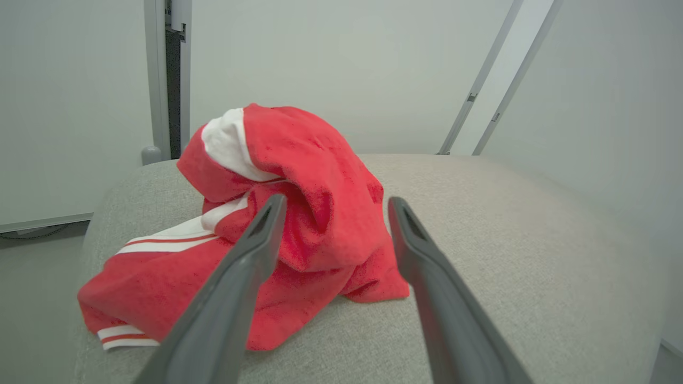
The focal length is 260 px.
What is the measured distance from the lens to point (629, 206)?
2.269ft

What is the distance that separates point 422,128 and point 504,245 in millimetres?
796

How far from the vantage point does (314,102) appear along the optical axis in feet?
2.38

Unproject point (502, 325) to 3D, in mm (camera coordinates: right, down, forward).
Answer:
(146, 120, 226)

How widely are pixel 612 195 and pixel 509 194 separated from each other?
52.0 cm

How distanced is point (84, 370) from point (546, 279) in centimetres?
43.4

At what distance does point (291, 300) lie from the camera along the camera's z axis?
16.7 centimetres

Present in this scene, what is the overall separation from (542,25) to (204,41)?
107.3cm

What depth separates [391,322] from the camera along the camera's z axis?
20.4 cm

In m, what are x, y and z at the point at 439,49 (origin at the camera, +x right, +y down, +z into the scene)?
(0.334, -0.472, 0.855)

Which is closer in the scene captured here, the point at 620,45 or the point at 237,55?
the point at 237,55

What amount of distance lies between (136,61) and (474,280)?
0.65 m

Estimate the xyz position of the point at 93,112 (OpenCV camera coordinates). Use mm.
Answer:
(-467, -150, 476)

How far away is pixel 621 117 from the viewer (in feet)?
2.31

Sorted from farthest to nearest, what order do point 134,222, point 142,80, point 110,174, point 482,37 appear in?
point 482,37 → point 110,174 → point 142,80 → point 134,222

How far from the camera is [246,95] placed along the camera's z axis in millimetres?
619

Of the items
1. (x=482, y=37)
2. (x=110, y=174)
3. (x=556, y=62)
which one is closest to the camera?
(x=110, y=174)

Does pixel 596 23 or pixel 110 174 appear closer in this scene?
pixel 110 174

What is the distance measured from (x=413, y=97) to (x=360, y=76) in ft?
0.86

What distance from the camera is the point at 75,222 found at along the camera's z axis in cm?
55.8

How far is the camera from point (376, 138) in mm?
947

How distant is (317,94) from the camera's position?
71.7 cm
